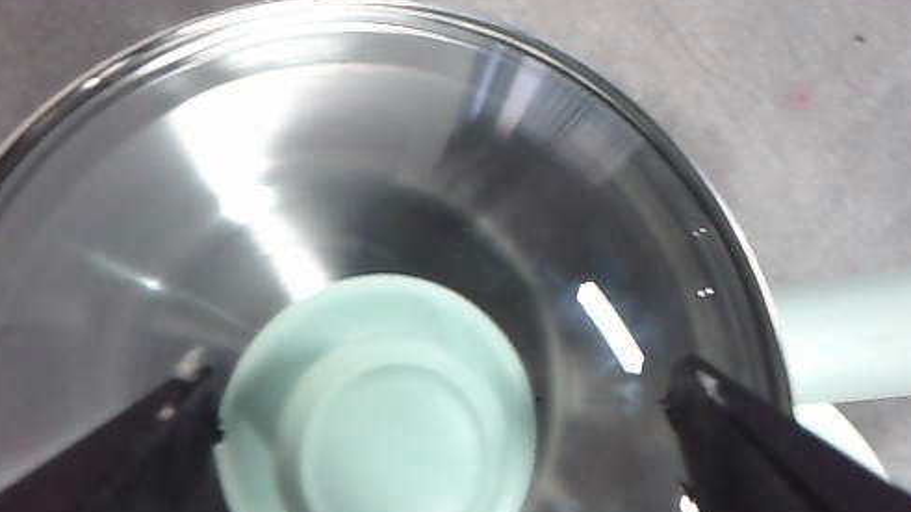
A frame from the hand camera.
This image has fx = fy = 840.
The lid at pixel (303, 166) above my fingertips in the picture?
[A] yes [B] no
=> [A]
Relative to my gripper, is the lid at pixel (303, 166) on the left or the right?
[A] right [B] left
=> [B]
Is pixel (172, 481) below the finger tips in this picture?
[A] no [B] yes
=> [B]
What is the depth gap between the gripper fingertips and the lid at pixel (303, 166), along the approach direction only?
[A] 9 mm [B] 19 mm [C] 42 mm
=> [C]
